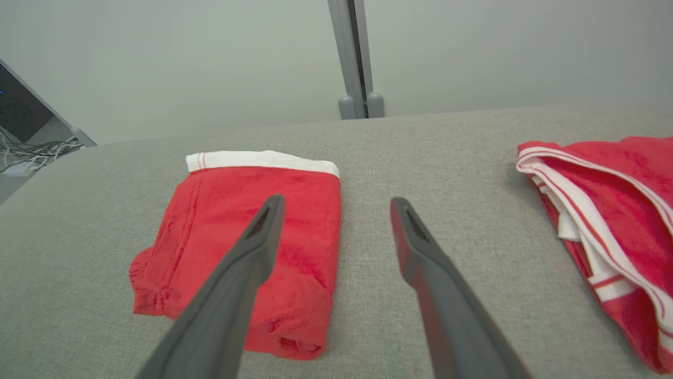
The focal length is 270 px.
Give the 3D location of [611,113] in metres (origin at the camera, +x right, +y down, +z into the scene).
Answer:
(0.325, -0.090, 0.300)

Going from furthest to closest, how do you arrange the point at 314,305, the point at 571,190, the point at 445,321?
the point at 571,190 > the point at 314,305 > the point at 445,321

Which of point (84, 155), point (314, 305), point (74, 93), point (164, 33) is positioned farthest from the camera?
point (74, 93)

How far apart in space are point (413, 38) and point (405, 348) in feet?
1.782

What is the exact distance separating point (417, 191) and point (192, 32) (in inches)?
24.58

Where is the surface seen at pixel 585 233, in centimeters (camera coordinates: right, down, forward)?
(18.0, 3.2, 18.7)

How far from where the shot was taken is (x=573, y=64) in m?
0.500

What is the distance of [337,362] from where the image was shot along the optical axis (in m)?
0.183

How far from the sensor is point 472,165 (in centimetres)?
27.6

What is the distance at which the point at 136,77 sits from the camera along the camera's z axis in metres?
0.712

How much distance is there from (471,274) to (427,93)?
0.504 metres

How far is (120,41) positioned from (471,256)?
2.845 feet

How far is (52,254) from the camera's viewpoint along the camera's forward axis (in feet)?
1.038

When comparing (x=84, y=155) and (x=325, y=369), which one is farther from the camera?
(x=84, y=155)

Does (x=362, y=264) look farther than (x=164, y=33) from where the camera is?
No

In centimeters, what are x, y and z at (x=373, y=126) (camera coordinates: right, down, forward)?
(5.1, -8.6, 37.0)

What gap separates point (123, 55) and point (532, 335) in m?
0.937

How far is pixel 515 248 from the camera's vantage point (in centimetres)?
20.9

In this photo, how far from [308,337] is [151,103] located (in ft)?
2.852

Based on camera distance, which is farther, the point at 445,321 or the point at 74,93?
the point at 74,93

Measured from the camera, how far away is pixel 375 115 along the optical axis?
25.87 inches

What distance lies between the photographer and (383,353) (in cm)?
18.0

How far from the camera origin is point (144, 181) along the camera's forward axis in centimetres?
38.0
